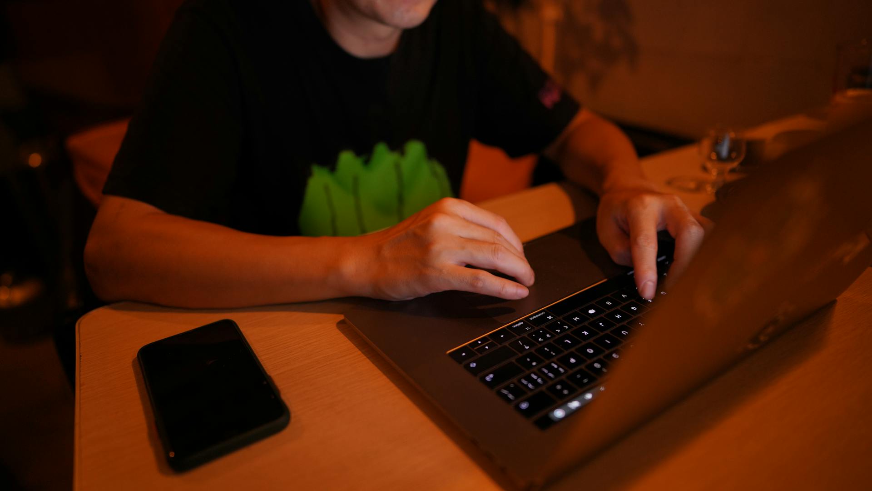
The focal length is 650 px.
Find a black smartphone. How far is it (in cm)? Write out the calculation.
Pixel: (209, 394)
Edges: (164, 338), (248, 443)
Apparent span = √((248 - 164)² + (443 - 338)²) = 134 px
Actual span ≈ 12.1 cm
Depth = focal length · actual span / apparent span = 650 · 12.1 / 134 = 58.7 cm
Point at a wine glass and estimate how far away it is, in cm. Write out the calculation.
Pixel: (721, 155)
Edges: (710, 193), (728, 127)
Apparent span = √((728 - 710)² + (193 - 127)²) = 68 px
Actual span ≈ 11.2 cm
Depth = focal length · actual span / apparent span = 650 · 11.2 / 68 = 107.1 cm
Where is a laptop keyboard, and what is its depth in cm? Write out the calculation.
Pixel: (560, 348)
Edges: (490, 389), (668, 265)
Apparent span = √((668 - 490)² + (389 - 265)²) = 217 px
Actual span ≈ 20.4 cm
Depth = focal length · actual span / apparent span = 650 · 20.4 / 217 = 61.1 cm
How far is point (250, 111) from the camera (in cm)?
101.6
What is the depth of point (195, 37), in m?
0.92
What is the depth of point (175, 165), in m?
0.86
